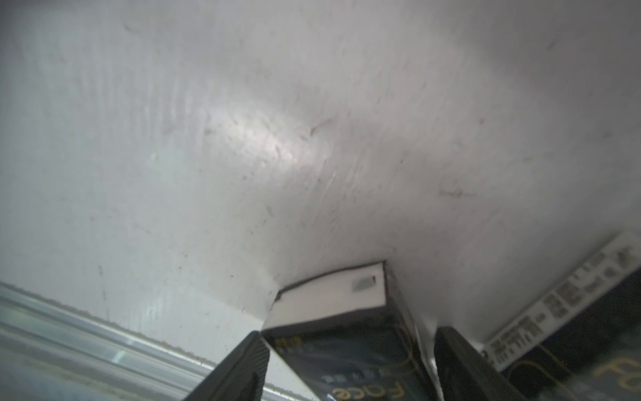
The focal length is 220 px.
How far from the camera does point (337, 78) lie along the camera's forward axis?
2.10 inches

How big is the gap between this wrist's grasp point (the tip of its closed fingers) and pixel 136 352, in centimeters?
11.8

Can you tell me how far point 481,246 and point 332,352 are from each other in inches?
2.21

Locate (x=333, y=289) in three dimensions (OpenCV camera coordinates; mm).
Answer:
(1, 26, 74)

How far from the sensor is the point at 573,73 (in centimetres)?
4.9

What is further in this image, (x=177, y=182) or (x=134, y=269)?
(x=134, y=269)

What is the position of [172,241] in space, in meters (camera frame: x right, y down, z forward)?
(-0.058, 0.012, 0.083)

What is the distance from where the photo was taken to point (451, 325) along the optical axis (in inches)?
3.51

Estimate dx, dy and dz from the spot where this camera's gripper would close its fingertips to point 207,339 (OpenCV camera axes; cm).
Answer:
(-6.6, 1.0, 1.7)

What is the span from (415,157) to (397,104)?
0.045 feet

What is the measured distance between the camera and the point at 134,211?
0.078m

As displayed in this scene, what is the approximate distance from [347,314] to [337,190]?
3.3 cm

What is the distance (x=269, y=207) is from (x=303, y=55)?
1.59 inches

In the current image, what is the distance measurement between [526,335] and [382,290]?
0.058 m

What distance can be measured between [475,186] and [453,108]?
22mm

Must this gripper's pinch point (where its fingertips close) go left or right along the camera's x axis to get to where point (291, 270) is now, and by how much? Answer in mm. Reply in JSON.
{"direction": "left", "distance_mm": 19}

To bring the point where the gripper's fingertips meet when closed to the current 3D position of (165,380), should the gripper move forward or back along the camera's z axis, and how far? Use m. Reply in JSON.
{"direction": "forward", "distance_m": 0.041}

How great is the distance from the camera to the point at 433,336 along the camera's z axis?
93 millimetres

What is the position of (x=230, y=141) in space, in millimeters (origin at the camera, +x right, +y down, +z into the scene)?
(-28, -17, 63)

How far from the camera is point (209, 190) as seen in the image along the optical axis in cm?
7.1

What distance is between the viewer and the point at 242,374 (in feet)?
0.247

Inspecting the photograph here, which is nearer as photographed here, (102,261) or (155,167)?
(155,167)

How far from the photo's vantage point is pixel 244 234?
78 mm

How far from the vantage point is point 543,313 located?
0.249ft
